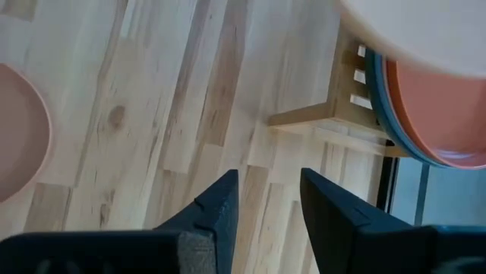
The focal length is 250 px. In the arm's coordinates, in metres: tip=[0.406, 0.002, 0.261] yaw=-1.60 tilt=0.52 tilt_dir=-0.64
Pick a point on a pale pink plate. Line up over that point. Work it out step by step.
Pale pink plate: at (26, 134)
Going straight down, the gripper lands at: (197, 161)
Offset right in the picture ≈ -0.208 m
Offset up in the picture ≈ 0.034 m
Picture right, in the arm's axes = (cos(yaw), sin(yaw)) = (cos(-1.60), sin(-1.60)) = (-0.029, -1.000)
Picture up, in the arm's axes = (-sin(yaw), cos(yaw)) = (1.000, -0.029)
Move = offset right × picture right + offset up × picture up = -0.208 × (-0.029, -1.000) + 0.034 × (1.000, -0.029) = (0.040, 0.207) m
Goal = tip + move = (0.406, 0.002) + (0.040, 0.207) = (0.446, 0.209) m
Length of the move = √(0.040² + 0.207²) = 0.211 m
Lined up before moving (within 0.02 m)? 0.211 ≥ 0.02, so no
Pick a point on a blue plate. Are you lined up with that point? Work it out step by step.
Blue plate: at (375, 80)
Going straight down, the gripper lands at: (197, 161)
Offset right in the picture ≈ 0.129 m
Offset up in the picture ≈ 0.076 m
Picture right, in the arm's axes = (cos(yaw), sin(yaw)) = (cos(-1.60), sin(-1.60)) = (-0.029, -1.000)
Picture up, in the arm's axes = (-sin(yaw), cos(yaw)) = (1.000, -0.029)
Move = offset right × picture right + offset up × picture up = 0.129 × (-0.029, -1.000) + 0.076 × (1.000, -0.029) = (0.072, -0.131) m
Goal = tip + move = (0.406, 0.002) + (0.072, -0.131) = (0.478, -0.129) m
Length of the move = √(0.072² + (-0.131)²) = 0.149 m
Lined up (within 0.02 m)? 0.149 ≥ 0.02, so no
